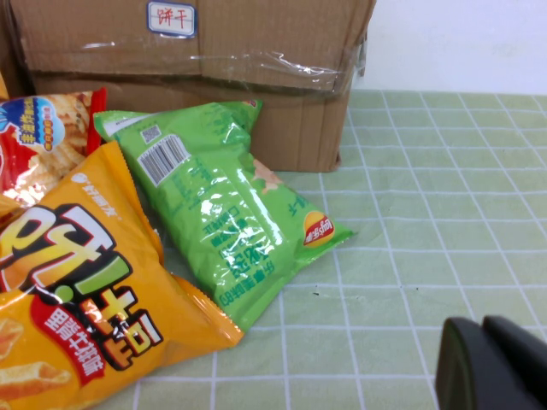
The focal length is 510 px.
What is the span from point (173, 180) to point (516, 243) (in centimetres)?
30.1

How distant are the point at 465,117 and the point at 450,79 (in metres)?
0.066

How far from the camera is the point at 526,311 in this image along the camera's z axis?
399mm

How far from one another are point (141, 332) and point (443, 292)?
23.7 centimetres

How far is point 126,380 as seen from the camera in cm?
31.0

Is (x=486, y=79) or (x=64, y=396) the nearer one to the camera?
(x=64, y=396)

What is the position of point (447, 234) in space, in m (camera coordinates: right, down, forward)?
(0.160, 0.021, 0.457)

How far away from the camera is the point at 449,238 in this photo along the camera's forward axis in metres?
0.453

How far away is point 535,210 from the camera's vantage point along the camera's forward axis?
488 mm

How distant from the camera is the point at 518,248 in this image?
1.472 ft

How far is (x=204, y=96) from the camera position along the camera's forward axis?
0.452 metres

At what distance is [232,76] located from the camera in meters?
0.432

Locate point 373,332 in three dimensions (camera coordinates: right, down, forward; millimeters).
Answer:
(78, 89, 376)

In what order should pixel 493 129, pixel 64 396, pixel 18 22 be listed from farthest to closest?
pixel 493 129 > pixel 18 22 > pixel 64 396

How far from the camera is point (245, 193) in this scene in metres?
0.370

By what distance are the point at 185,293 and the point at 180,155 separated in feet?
0.344

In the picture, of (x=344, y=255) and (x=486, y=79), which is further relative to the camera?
(x=486, y=79)

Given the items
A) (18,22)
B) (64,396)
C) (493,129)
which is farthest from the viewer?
(493,129)

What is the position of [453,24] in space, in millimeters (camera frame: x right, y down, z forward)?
(216, -216, 600)

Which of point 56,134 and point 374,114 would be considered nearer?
point 56,134

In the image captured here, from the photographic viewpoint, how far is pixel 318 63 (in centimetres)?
42.1

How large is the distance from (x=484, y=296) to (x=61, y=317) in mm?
309

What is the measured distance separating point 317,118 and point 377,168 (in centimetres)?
9.4
